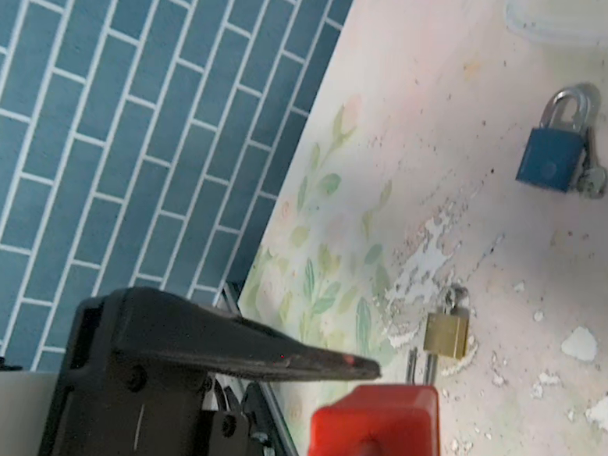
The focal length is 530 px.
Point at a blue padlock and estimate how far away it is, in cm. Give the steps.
Position in the image: (560, 142)
Opposite edges: (542, 187), (577, 86)
Apparent size = sqrt((577 - 542)^2 + (187 - 86)^2) = 107 px
Physical size: about 6.5 cm
Depth = focal length * physical size / apparent size = 530 * 6.5 / 107 = 32.2 cm
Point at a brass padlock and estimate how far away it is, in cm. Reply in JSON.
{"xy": [445, 340], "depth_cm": 37.2}
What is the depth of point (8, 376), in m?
0.154
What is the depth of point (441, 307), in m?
0.396
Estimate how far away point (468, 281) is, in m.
0.379
